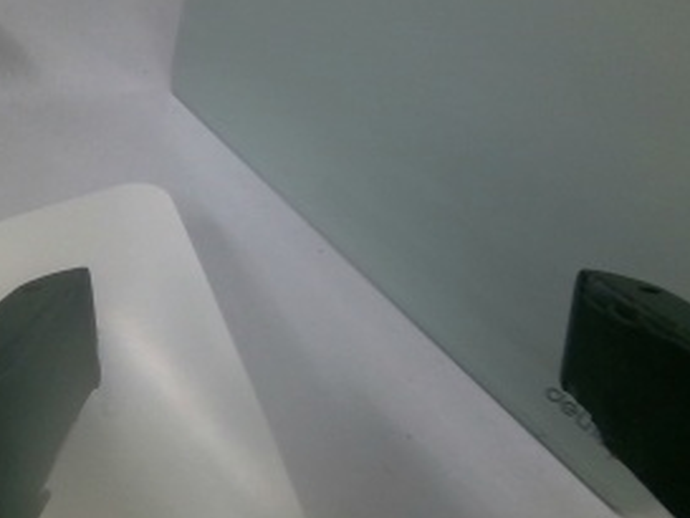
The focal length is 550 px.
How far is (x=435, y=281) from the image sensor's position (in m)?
0.160

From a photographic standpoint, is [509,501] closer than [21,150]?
Yes

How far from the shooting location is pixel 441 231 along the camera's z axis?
0.155m

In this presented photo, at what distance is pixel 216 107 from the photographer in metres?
0.207

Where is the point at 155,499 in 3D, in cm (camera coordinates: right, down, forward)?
(-4.8, 6.1, 13.4)

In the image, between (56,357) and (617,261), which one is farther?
(617,261)

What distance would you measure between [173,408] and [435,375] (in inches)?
2.94

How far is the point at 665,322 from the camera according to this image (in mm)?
76

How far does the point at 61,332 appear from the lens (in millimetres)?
77

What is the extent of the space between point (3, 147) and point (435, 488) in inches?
7.67

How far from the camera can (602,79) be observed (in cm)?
11.8

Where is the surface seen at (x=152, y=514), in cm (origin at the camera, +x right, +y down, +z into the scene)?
(-4.8, 6.4, 13.1)

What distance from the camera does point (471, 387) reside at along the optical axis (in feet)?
0.524

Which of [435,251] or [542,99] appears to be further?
[435,251]

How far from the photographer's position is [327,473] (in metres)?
0.142

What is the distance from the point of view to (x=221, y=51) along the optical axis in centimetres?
19.6

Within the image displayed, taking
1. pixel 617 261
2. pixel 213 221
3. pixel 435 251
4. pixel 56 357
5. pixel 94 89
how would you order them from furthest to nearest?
pixel 94 89
pixel 213 221
pixel 435 251
pixel 617 261
pixel 56 357

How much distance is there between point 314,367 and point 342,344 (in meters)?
0.011

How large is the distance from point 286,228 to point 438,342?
0.063m

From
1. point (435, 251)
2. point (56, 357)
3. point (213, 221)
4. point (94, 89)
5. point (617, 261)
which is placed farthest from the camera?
point (94, 89)

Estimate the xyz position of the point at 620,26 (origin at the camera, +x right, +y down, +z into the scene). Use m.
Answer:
(0.053, -0.045, 0.113)

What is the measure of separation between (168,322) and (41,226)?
49 mm

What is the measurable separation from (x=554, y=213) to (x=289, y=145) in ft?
0.293
